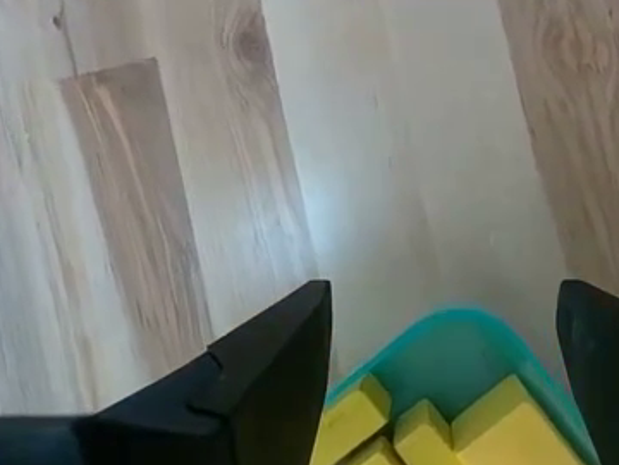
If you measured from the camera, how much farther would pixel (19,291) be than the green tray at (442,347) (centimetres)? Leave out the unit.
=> 3.3
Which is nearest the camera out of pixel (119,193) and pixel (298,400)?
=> pixel (298,400)
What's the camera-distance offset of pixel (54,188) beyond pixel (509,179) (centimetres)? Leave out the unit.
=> 3.4
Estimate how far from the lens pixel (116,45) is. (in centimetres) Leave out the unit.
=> 22.5
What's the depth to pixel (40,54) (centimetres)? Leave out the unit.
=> 23.1
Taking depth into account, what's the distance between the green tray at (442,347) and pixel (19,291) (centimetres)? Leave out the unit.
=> 16.4
